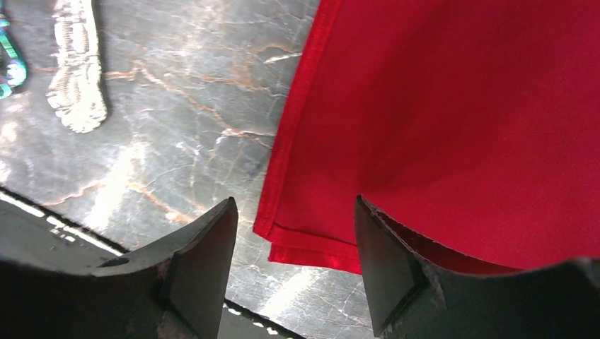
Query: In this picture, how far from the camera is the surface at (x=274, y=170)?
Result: 153 mm
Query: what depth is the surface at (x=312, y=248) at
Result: 177 mm
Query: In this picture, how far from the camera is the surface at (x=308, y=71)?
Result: 130 mm
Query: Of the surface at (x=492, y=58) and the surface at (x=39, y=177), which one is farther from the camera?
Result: the surface at (x=39, y=177)
